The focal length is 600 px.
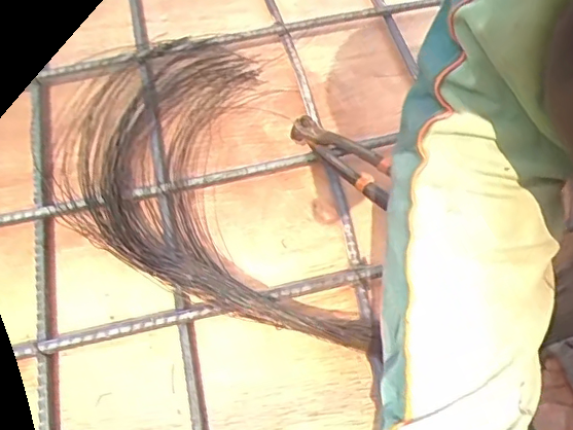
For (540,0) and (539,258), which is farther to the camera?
(539,258)

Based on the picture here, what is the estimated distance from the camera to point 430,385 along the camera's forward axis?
29.8 centimetres

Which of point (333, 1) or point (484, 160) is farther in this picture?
point (333, 1)

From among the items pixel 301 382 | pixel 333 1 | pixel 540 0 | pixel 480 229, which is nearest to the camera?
pixel 540 0

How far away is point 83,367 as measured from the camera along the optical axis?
0.521m

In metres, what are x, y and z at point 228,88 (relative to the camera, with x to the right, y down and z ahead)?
(-0.067, -0.146, 0.696)

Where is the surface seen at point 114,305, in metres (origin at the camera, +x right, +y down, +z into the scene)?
(-0.159, 0.083, 0.556)

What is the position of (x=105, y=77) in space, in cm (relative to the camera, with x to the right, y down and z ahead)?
(-21.1, -16.0, 70.0)

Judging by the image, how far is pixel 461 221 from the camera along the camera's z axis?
29.8 cm

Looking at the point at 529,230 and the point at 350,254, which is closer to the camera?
the point at 529,230

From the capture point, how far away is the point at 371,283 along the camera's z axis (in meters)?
0.548

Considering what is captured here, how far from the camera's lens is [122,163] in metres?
0.616

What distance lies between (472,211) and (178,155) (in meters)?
0.407

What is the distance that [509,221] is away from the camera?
30.4 centimetres

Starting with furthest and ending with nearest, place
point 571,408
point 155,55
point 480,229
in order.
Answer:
point 155,55, point 571,408, point 480,229

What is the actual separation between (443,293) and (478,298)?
1.8cm

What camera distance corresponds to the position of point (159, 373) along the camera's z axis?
51.8 cm

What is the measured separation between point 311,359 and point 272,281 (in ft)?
0.293

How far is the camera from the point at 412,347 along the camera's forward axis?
30.4 centimetres

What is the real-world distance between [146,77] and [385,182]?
0.306 m

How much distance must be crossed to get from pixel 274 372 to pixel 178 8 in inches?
20.23

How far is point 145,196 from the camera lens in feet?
1.974

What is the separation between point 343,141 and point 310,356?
227 millimetres
